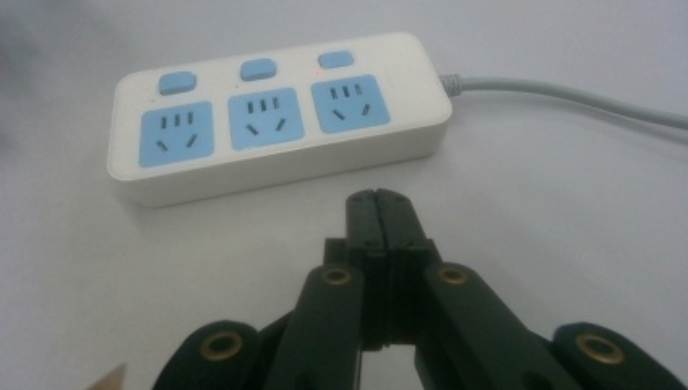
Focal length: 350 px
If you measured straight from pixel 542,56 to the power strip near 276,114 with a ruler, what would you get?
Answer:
18.9 centimetres.
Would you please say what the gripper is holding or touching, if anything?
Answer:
The gripper doesn't appear to be holding anything.
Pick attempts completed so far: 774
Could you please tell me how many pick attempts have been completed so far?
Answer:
774 pick attempts.
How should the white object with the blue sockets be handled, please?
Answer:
Please grip it by its plastic casing, keep the jaws out of the socket slots, and avoid pulling on the cable.
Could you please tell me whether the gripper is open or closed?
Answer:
It is closed.
